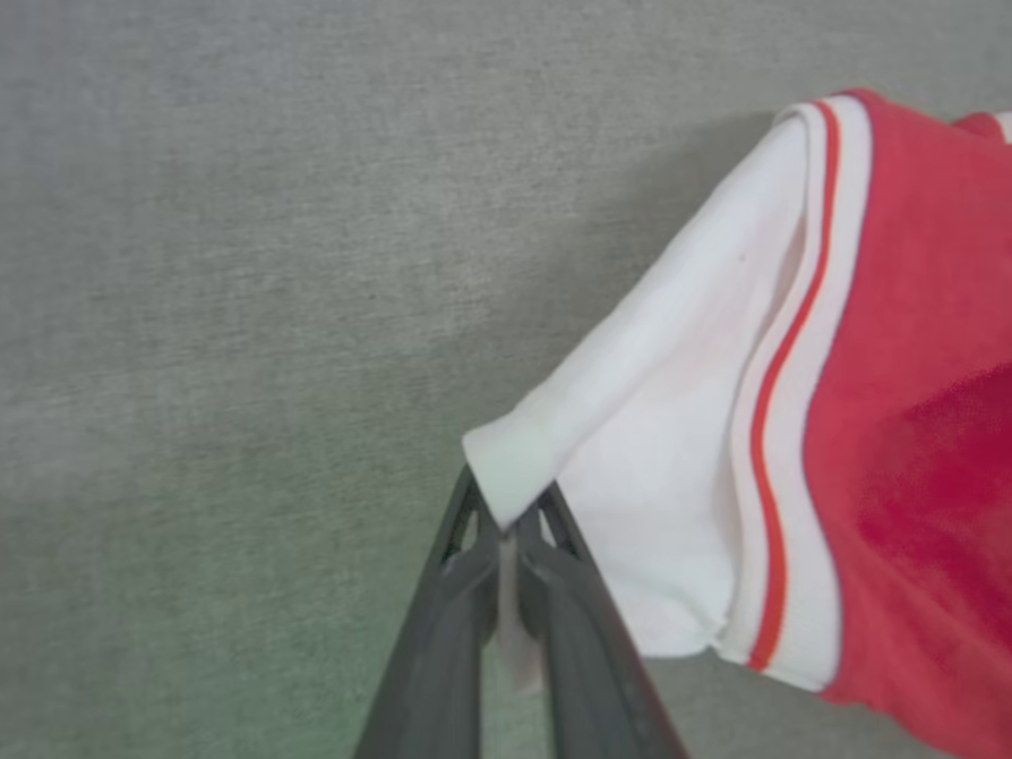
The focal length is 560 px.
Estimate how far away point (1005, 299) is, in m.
0.143
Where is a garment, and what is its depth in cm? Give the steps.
Location: (882, 431)
Edges: (850, 92), (850, 701)
Span in the image = 701 − 92 = 609 px
True span ≈ 15.2 cm
Distance = focal length × true span ÷ span in the image = 560 × 15.2 ÷ 609 = 14.0 cm
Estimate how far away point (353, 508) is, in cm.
13.2
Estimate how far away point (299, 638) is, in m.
0.125
